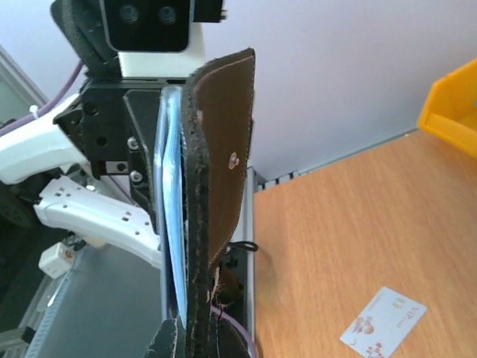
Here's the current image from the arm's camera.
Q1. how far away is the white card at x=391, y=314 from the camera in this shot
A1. 40.2 cm.

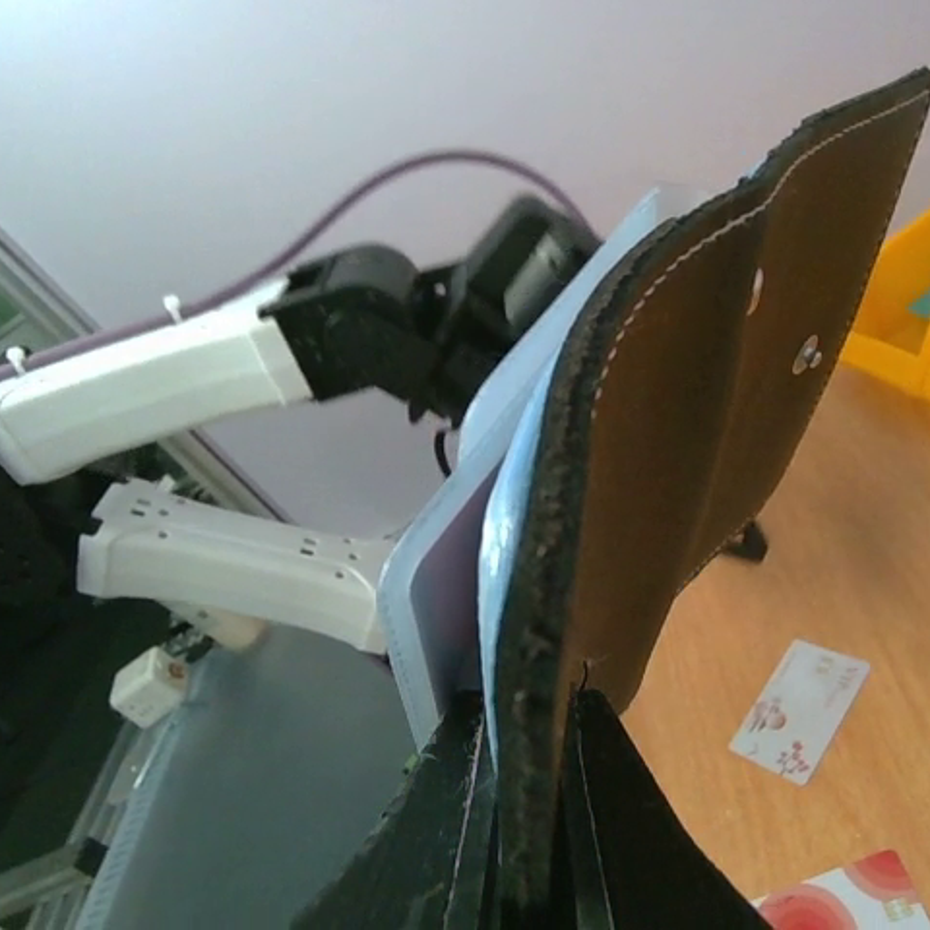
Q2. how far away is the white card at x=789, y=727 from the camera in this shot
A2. 45.1 cm.

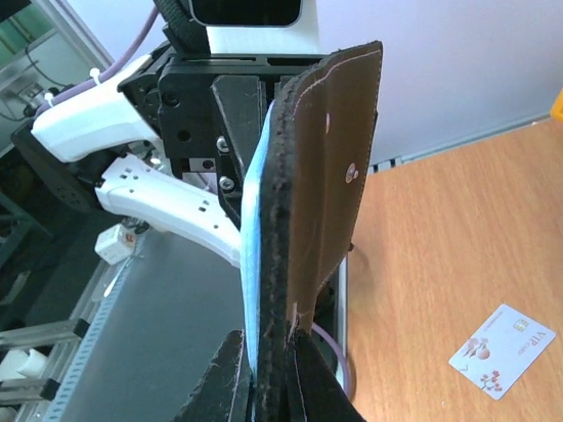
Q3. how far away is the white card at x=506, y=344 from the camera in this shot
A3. 38.1 cm.

